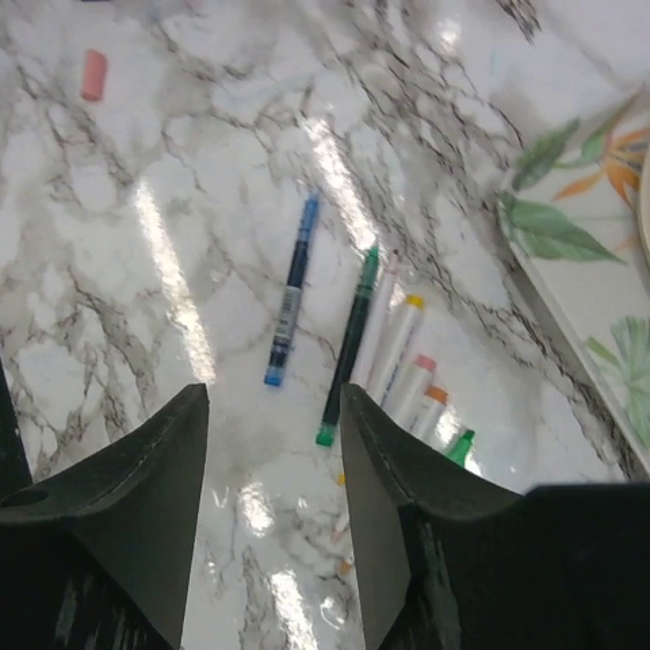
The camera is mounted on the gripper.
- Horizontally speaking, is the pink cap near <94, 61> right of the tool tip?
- no
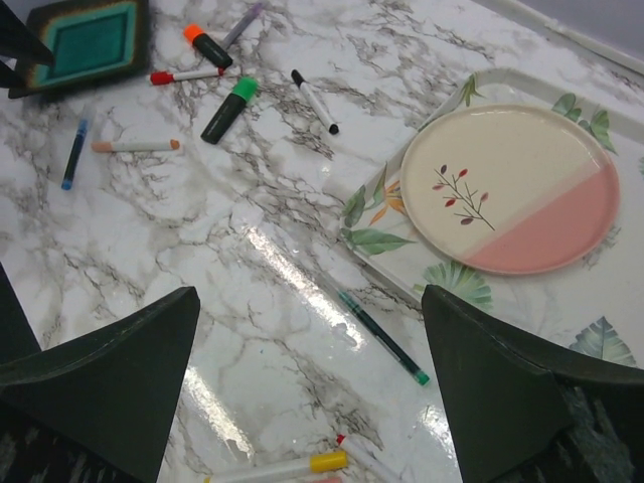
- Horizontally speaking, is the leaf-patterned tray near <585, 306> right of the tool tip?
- yes
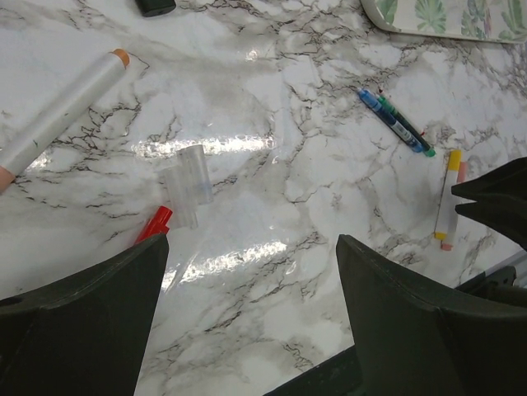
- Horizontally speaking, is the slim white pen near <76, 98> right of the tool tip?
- no
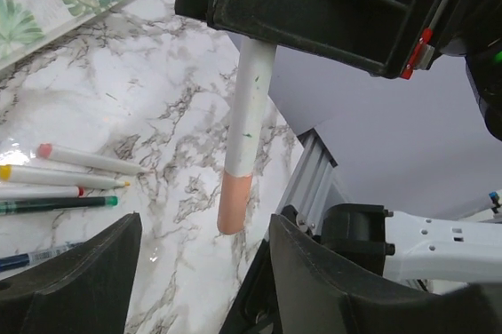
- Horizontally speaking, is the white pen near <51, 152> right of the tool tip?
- no
